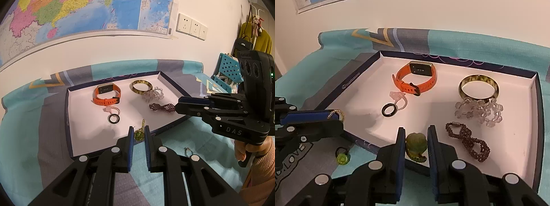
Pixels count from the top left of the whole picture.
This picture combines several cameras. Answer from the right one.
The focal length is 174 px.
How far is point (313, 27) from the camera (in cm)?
58.9
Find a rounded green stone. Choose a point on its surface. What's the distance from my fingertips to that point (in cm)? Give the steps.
Where the fingertips would meet: at (416, 137), depth ≈ 12.9 cm
Rounded green stone: at (416, 143), depth ≈ 11.8 cm
Forward = object depth - fingertip depth = 11.8 - 12.9 = -1.1 cm
Right of the fingertips ≈ 0.0 cm
Down from the fingertips ≈ 0.1 cm
Straight-line distance = sqrt(forward^2 + right^2 + down^2) = sqrt((-1.1)^2 + 0.0^2 + 0.1^2) = 1.1 cm
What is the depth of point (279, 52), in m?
1.038
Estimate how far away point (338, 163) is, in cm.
19.3
